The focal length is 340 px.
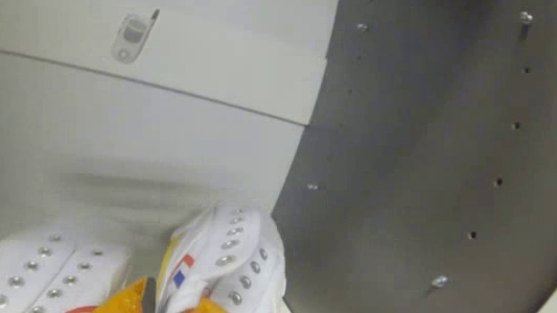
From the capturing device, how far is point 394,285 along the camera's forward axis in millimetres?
173

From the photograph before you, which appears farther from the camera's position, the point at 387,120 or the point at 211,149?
the point at 211,149

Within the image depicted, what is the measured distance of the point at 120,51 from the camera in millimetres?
237

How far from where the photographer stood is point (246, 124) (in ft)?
0.970

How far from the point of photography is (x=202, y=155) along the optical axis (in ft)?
0.951

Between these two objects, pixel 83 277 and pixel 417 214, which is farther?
pixel 417 214

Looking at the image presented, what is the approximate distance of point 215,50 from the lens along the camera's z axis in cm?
26.7

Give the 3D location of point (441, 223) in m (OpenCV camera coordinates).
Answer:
(0.087, 0.039, 0.161)

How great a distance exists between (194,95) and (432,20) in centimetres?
19.6

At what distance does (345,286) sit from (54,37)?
0.300 m

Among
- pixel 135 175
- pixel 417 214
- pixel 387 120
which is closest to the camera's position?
pixel 417 214

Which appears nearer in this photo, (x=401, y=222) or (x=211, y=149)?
(x=401, y=222)

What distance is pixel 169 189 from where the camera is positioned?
28.9 centimetres

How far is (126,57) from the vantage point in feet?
0.790

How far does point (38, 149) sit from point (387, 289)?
286 mm

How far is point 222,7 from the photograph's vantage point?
0.260m

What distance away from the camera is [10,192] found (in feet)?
0.774

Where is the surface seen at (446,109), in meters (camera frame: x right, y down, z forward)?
(0.097, -0.028, 0.176)

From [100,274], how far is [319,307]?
150mm

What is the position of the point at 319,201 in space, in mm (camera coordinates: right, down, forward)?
(33, 40, 267)

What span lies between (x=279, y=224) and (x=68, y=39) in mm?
259

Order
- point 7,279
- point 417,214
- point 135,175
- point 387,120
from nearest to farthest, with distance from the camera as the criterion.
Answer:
1. point 7,279
2. point 417,214
3. point 387,120
4. point 135,175

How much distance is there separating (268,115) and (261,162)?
4.9 centimetres
